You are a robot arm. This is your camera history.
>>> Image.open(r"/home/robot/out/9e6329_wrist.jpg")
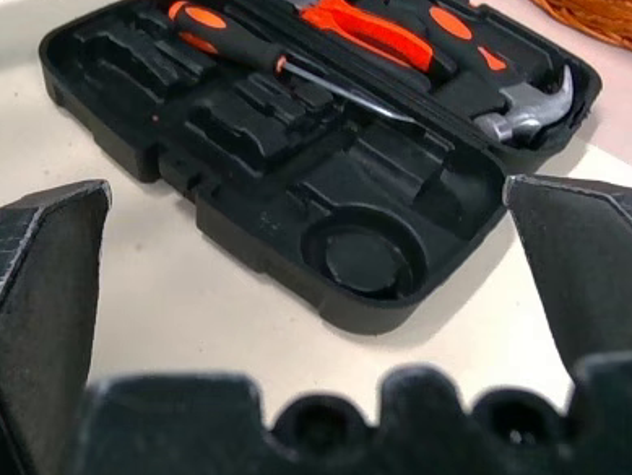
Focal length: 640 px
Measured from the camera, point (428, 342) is twenty-nine centimetres away.
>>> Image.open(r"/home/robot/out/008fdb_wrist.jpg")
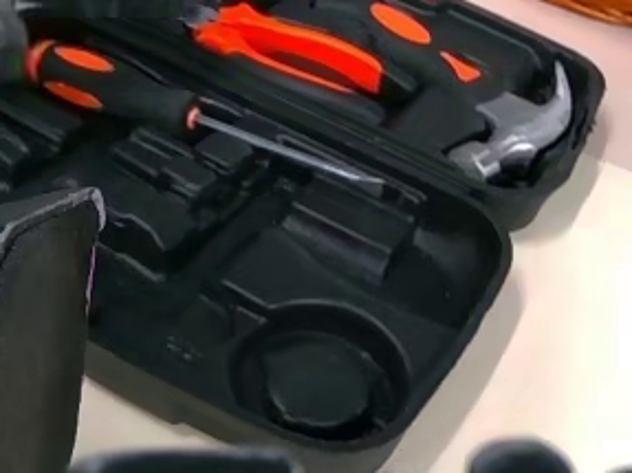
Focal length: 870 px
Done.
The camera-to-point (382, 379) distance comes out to twenty-nine centimetres.
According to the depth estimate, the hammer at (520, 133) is thirty-eight centimetres from the camera.
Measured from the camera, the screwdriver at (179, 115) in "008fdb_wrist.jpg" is thirty-five centimetres away.
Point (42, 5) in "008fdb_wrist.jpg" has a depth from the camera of thirty-two centimetres.
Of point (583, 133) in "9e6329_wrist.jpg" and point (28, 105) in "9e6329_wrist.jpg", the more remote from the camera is point (583, 133) in "9e6329_wrist.jpg".
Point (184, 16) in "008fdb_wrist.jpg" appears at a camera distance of thirty-nine centimetres.
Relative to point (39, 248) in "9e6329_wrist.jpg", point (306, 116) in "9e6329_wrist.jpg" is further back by twenty-seven centimetres.
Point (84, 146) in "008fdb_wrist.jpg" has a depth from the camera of thirty-four centimetres.
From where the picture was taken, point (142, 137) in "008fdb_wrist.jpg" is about thirty-four centimetres away.
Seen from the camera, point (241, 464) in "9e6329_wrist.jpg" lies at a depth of five centimetres.
